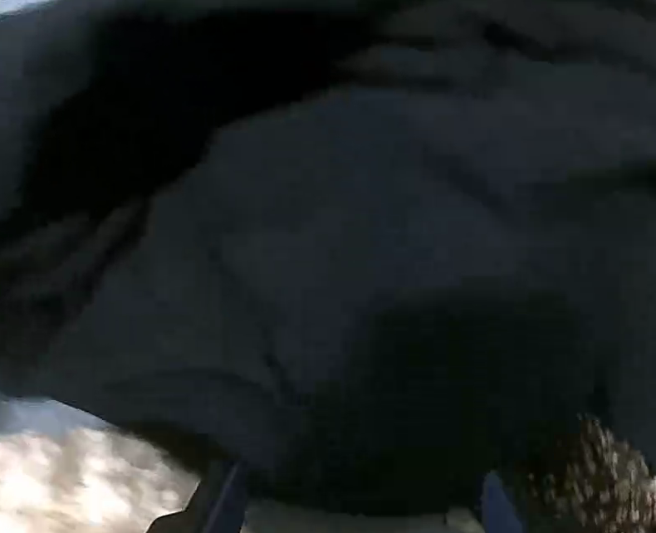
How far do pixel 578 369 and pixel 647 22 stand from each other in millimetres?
184

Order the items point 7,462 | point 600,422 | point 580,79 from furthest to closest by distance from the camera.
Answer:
point 580,79 > point 600,422 > point 7,462

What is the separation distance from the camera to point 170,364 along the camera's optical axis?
0.663 feet

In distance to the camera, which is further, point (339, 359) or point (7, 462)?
point (339, 359)

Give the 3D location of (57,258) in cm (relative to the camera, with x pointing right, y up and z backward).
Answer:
(-12.6, 0.7, -21.5)

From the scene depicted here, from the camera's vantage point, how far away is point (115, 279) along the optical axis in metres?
0.222

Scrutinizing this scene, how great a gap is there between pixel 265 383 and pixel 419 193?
0.313 ft

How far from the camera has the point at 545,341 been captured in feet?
0.523

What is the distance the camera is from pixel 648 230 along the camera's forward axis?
145 millimetres

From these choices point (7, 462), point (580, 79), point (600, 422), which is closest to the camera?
point (7, 462)

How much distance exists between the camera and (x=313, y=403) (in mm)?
181

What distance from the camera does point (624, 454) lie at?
0.144 meters

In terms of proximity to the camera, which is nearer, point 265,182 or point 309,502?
point 309,502

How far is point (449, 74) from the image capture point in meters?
0.215

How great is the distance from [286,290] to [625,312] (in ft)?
0.415

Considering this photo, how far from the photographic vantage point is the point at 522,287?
0.166 m

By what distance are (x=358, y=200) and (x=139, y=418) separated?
126 mm

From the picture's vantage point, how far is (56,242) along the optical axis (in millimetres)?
213

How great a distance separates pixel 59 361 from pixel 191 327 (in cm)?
6.7

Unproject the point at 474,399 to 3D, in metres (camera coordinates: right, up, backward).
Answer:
(0.050, -0.045, -0.165)

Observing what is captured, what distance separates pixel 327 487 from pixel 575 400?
0.094m

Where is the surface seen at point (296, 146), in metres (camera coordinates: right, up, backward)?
(-0.015, 0.055, -0.229)
